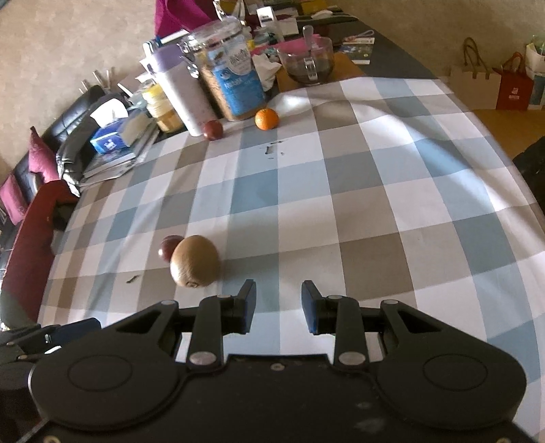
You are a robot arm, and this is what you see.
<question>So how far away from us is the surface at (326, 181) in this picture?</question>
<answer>305 millimetres</answer>
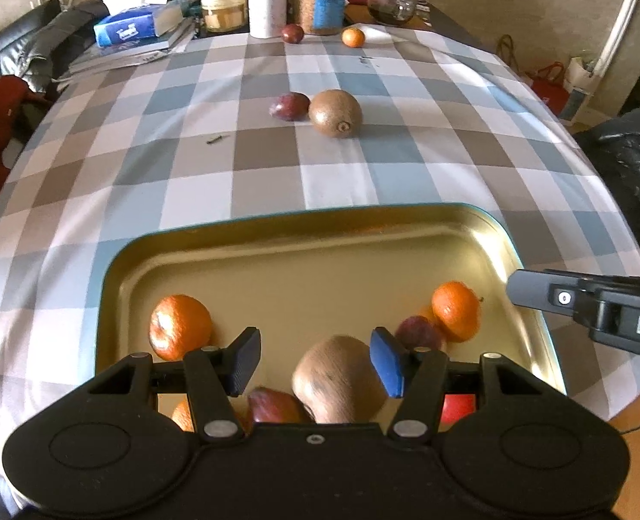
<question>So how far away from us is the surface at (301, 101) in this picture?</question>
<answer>309 millimetres</answer>
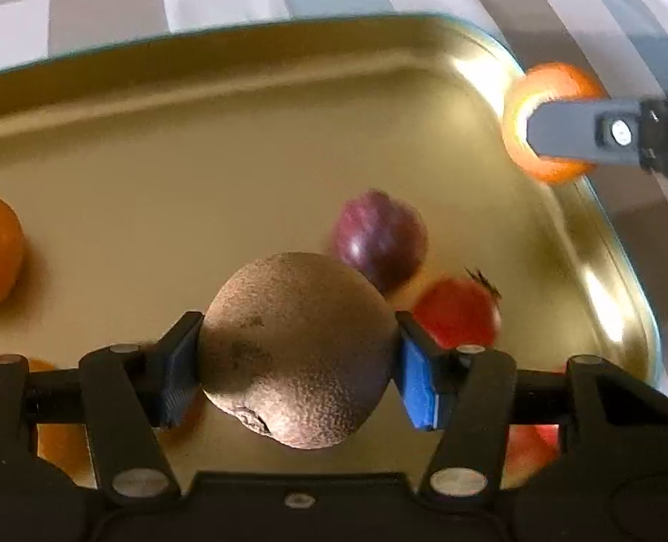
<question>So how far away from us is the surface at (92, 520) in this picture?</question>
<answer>54 millimetres</answer>
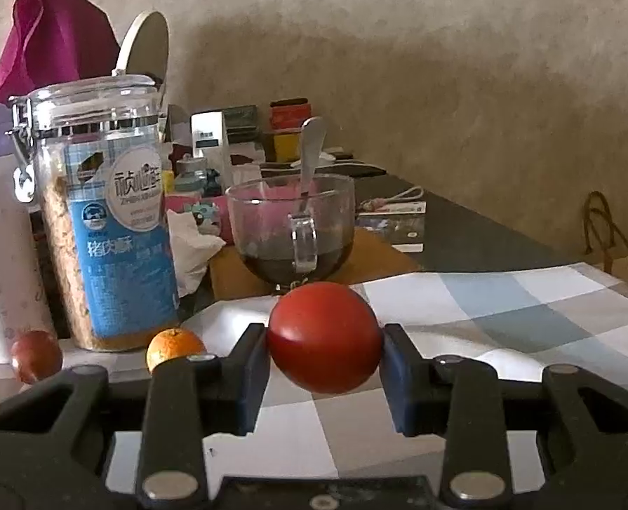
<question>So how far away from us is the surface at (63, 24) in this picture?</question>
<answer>748 millimetres</answer>
